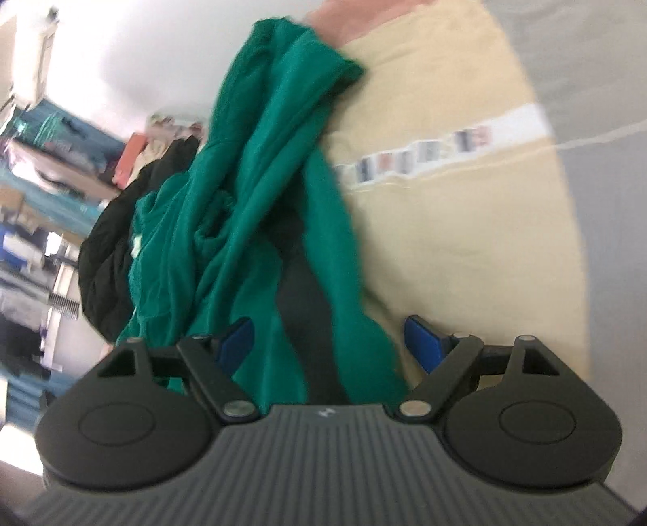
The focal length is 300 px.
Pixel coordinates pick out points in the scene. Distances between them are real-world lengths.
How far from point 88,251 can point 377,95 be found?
907mm

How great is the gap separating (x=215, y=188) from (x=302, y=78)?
0.153m

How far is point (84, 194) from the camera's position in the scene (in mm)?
1424

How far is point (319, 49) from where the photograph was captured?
0.254m

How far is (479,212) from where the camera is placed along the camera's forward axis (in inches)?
6.23

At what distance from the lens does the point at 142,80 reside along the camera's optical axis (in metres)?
1.417

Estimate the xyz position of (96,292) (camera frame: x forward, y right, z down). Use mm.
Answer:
(641, -647, 106)

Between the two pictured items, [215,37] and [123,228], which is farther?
[215,37]

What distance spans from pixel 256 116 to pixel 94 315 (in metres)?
0.735

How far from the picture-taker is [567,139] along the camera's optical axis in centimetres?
12.1

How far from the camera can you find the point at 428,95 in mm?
203

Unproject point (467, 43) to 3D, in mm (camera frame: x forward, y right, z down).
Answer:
(191, 118, -181)

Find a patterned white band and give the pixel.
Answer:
(437, 154)

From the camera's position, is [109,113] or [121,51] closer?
[121,51]

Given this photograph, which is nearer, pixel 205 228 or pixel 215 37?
pixel 205 228

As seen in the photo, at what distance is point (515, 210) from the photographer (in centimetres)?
14.4

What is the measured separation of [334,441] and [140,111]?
234.1 centimetres

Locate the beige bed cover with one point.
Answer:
[453,251]

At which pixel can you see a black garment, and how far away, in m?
[105,251], 0.720 m

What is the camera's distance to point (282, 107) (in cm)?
24.6
